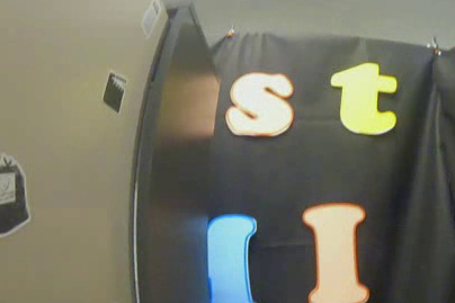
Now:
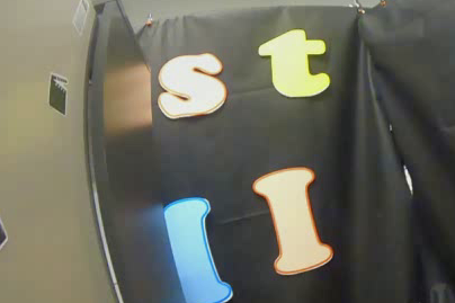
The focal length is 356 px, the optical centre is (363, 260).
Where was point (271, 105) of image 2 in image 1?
[335, 137]
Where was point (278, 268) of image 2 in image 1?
[312, 301]
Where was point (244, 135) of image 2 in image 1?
[304, 163]
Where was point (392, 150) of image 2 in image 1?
[447, 201]
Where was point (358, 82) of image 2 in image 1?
[425, 126]
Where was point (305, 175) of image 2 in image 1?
[356, 213]
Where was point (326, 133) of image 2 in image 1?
[384, 174]
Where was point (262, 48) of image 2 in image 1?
[335, 78]
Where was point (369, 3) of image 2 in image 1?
[447, 45]
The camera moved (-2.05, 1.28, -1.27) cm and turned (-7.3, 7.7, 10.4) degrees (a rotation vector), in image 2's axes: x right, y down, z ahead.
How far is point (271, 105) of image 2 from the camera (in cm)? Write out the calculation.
Match in image 1: (335, 137)
Lens distortion: too large to triangulate
Depth ≈ 86.1 cm
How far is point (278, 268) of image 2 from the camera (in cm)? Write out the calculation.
Match in image 1: (312, 301)
Lens distortion: too large to triangulate
Depth ≈ 91.6 cm
